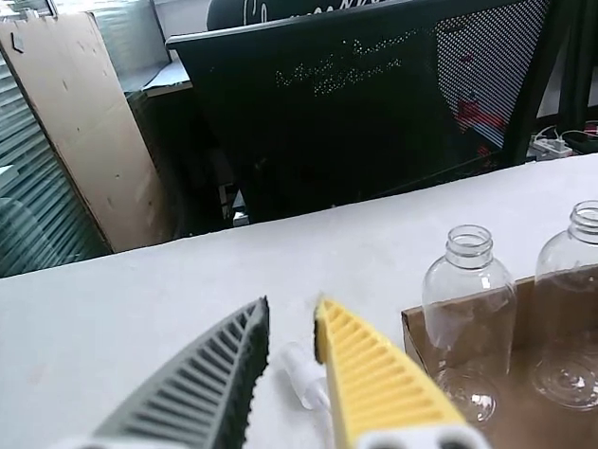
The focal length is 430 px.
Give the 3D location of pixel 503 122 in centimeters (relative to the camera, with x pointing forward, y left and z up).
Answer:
(61.6, -29.3, 14.6)

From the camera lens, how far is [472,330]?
0.196m

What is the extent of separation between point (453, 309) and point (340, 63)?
15.19 inches

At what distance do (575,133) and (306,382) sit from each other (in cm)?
214.1

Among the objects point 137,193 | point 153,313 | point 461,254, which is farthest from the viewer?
point 137,193

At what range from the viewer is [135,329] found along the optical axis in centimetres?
35.9

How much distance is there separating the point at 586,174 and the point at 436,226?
6.35 inches

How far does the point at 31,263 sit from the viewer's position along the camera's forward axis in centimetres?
102.4

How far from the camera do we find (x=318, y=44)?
18.93 inches

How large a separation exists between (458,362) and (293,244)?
0.231 meters

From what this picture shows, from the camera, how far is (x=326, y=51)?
489 mm

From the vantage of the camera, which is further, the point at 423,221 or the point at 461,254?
the point at 423,221

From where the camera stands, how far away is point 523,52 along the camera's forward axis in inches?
21.12

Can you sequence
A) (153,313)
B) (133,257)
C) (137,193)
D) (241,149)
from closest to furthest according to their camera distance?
(153,313) < (133,257) < (241,149) < (137,193)

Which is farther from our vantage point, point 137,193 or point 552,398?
point 137,193

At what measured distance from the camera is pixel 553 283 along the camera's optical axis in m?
0.206

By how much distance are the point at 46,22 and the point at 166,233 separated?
2.357ft

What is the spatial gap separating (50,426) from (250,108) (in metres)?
0.414

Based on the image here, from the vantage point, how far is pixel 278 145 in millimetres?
615

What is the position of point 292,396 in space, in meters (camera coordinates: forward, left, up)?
(0.271, 0.004, -0.109)

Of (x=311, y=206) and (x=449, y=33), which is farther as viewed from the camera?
(x=311, y=206)

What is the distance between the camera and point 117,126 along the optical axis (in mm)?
1298

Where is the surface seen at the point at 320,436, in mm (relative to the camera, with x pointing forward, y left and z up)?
(245, -12, -121)
